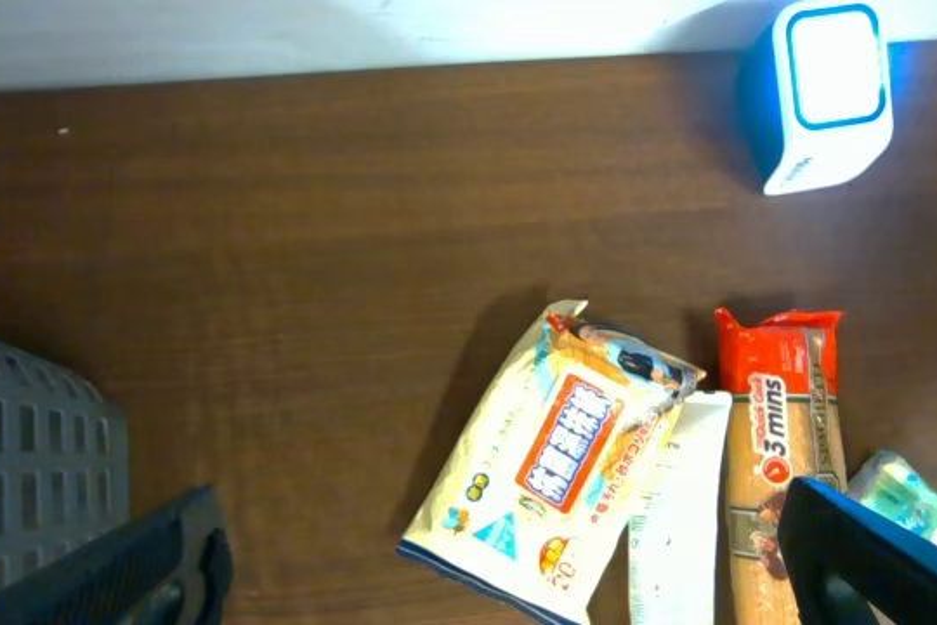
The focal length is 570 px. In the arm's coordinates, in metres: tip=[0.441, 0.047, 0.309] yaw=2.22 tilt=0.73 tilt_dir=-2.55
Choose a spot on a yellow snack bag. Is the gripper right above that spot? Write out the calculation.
Yellow snack bag: pixel (523, 518)
Where the gripper would land: (484, 481)
Error right in the picture ≈ 0.025 m
Error up in the picture ≈ -0.023 m
Picture right, in the arm's axes = (cos(yaw), sin(yaw)) = (cos(2.22), sin(2.22)) = (-0.605, 0.797)
Picture up, in the arm's axes = (-sin(yaw), cos(yaw)) = (-0.797, -0.605)
Move = error right * picture right + error up * picture up = 0.025 * (-0.605, 0.797) + (-0.023) * (-0.797, -0.605) = (0.003, 0.034) m
New position = tip + move = (0.441, 0.047) + (0.003, 0.034) = (0.444, 0.081) m
Length of the move = sqrt(0.003^2 + 0.034^2) = 0.034 m
Lined up (within 0.02 m)? 0.034 >= 0.02, so no
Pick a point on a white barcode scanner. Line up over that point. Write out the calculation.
White barcode scanner: pixel (814, 77)
Where the gripper would land: (484, 481)
Error right in the picture ≈ 0.237 m
Error up in the picture ≈ 0.286 m
Picture right, in the arm's axes = (cos(yaw), sin(yaw)) = (cos(2.22), sin(2.22)) = (-0.605, 0.797)
Picture up, in the arm's axes = (-sin(yaw), cos(yaw)) = (-0.797, -0.605)
Move = error right * picture right + error up * picture up = 0.237 * (-0.605, 0.797) + 0.286 * (-0.797, -0.605) = (-0.371, 0.016) m
New position = tip + move = (0.441, 0.047) + (-0.371, 0.016) = (0.070, 0.063) m
Length of the move = sqrt((-0.371)^2 + 0.016^2) = 0.371 m
Lined up before moving (within 0.02 m)? 0.371 >= 0.02, so no
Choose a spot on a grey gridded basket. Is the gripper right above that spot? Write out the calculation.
Grey gridded basket: pixel (37, 427)
Where the gripper would land: (484, 481)
Error right in the picture ≈ -0.242 m
Error up in the picture ≈ 0.027 m
Picture right, in the arm's axes = (cos(yaw), sin(yaw)) = (cos(2.22), sin(2.22)) = (-0.605, 0.797)
Picture up, in the arm's axes = (-sin(yaw), cos(yaw)) = (-0.797, -0.605)
Move = error right * picture right + error up * picture up = -0.242 * (-0.605, 0.797) + 0.027 * (-0.797, -0.605) = (0.125, -0.209) m
New position = tip + move = (0.441, 0.047) + (0.125, -0.209) = (0.566, -0.162) m
Length of the move = sqrt(0.125^2 + (-0.209)^2) = 0.244 m
Lined up (within 0.02 m)? 0.244 >= 0.02, so no
